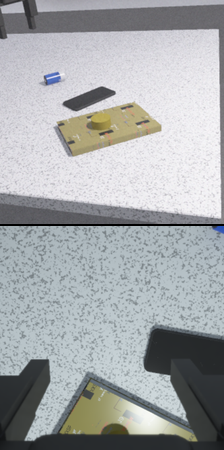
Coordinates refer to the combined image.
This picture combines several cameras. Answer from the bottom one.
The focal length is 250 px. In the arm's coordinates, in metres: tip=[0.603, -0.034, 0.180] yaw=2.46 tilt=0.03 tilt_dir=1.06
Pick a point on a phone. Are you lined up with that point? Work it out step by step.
Phone: pixel (196, 349)
Where the gripper would land: (109, 303)
Gap right in the image: about 0.129 m
Gap up in the image: about -0.068 m
Image right, in the arm's axes = (cos(yaw), sin(yaw)) = (cos(2.46), sin(2.46)) = (-0.777, 0.630)
Image up, in the arm's axes = (-sin(yaw), cos(yaw)) = (-0.630, -0.777)
Move = gap right * image right + gap up * image up = 0.129 * (-0.777, 0.630) + (-0.068) * (-0.630, -0.777) = (-0.057, 0.134) m
Target = tip + move = (0.603, -0.034) + (-0.057, 0.134) = (0.546, 0.100) m
Distance to move = sqrt((-0.057)^2 + 0.134^2) = 0.146 m
Lined up (within 0.02 m)? 0.146 >= 0.02, so no
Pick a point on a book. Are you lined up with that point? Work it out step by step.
Book: pixel (118, 415)
Where the gripper would land: (109, 303)
Gap right in the image: about 0.013 m
Gap up in the image: about -0.176 m
Image right, in the arm's axes = (cos(yaw), sin(yaw)) = (cos(2.46), sin(2.46)) = (-0.777, 0.630)
Image up, in the arm's axes = (-sin(yaw), cos(yaw)) = (-0.630, -0.777)
Move = gap right * image right + gap up * image up = 0.013 * (-0.777, 0.630) + (-0.176) * (-0.630, -0.777) = (0.101, 0.145) m
Target = tip + move = (0.603, -0.034) + (0.101, 0.145) = (0.704, 0.111) m
Distance to move = sqrt(0.101^2 + 0.145^2) = 0.177 m
Lined up (within 0.02 m)? 0.177 >= 0.02, so no
